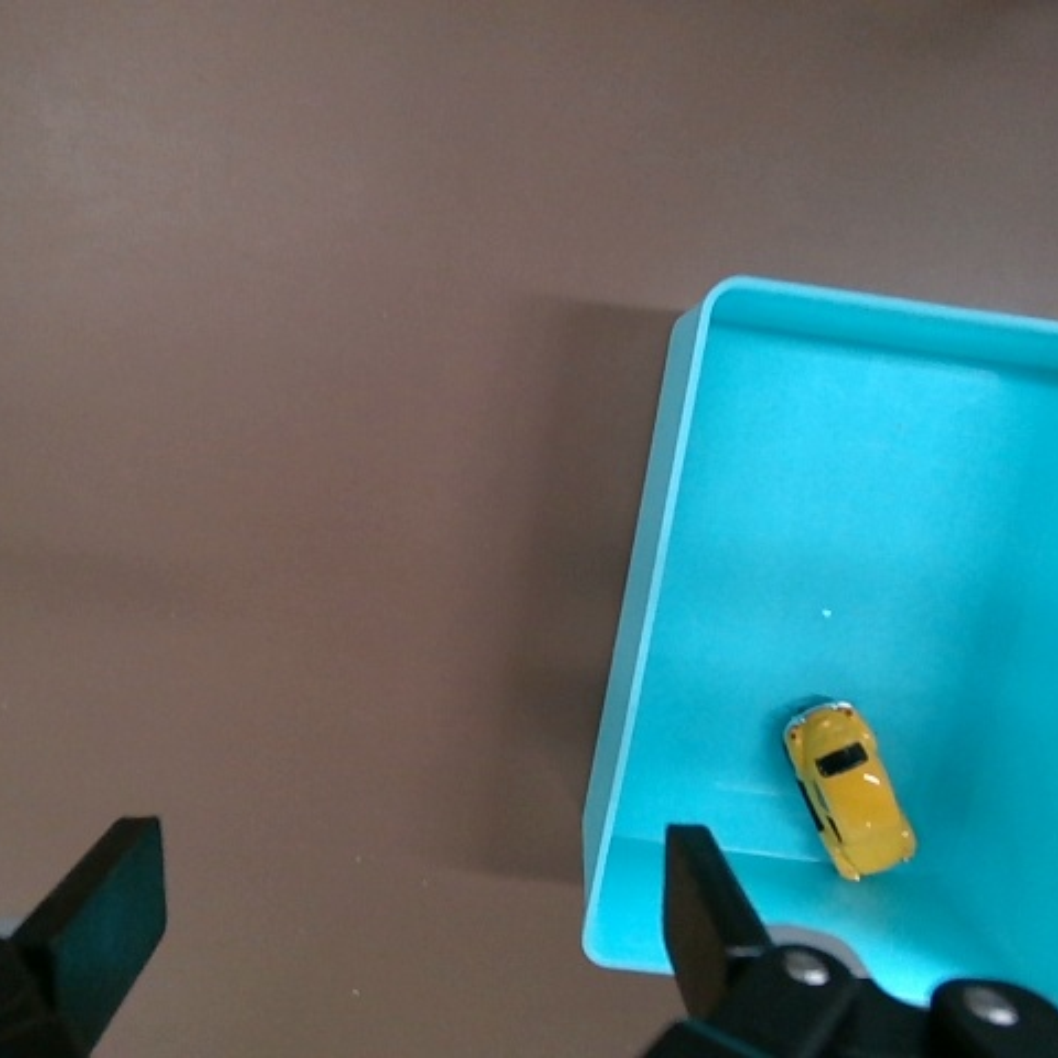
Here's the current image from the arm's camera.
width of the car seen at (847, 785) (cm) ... 4.5
